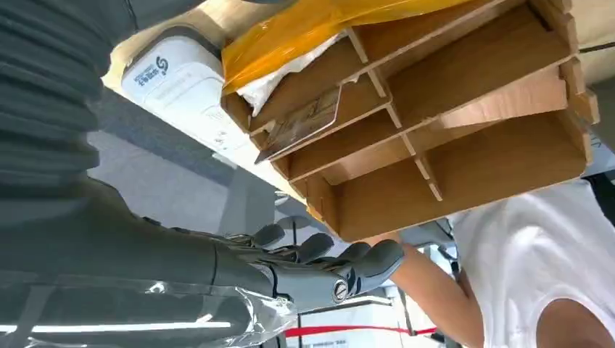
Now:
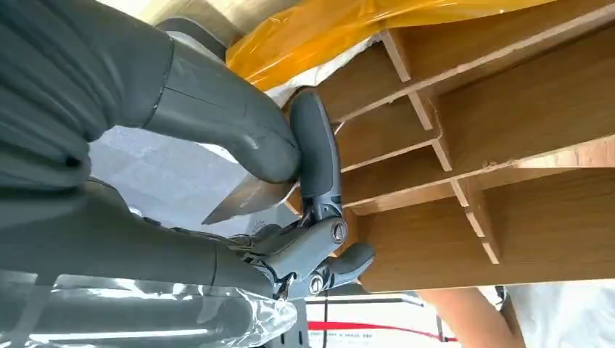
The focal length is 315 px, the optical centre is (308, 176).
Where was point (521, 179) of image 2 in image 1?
[449, 139]
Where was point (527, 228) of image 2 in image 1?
[459, 173]
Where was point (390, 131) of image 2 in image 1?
[356, 102]
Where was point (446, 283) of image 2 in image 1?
[406, 223]
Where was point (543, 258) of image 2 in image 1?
[471, 191]
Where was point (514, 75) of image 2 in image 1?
[436, 58]
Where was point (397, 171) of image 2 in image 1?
[362, 134]
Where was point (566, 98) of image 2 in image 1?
[468, 70]
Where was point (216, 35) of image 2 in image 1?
[210, 39]
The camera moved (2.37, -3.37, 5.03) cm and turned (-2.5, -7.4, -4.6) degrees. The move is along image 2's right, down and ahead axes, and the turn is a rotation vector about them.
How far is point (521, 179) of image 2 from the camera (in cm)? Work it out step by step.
Match in image 1: (449, 139)
Lens distortion: small
With the camera's turn undone = (449, 139) rotated by (2.5, 7.4, 4.6) degrees = (505, 136)
Shift in y = 136 − 179 = -43 px
Pixels from centre = 136 − 176 = -40 px
Depth = (focal length × move down − pixels from centre × move ahead) ÷ shift = (315 × (-3.37) − (-40) × 5.03) ÷ (-43) = (-1061.55 − (-201.2)) ÷ (-43) = -860.35 ÷ (-43) = 20.0 cm
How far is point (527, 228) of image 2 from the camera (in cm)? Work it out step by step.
Match in image 1: (459, 173)
Lens distortion: small
With the camera's turn undone = (459, 173) rotated by (2.5, 7.4, 4.6) degrees = (513, 173)
Shift in y = 173 − 228 = -55 px
Pixels from centre = 173 − 176 = -3 px
Depth = (focal length × move down − pixels from centre × move ahead) ÷ shift = (315 × (-3.37) − (-3) × 5.03) ÷ (-55) = (-1061.55 − (-15.09)) ÷ (-55) = -1046.46 ÷ (-55) = 19.0 cm
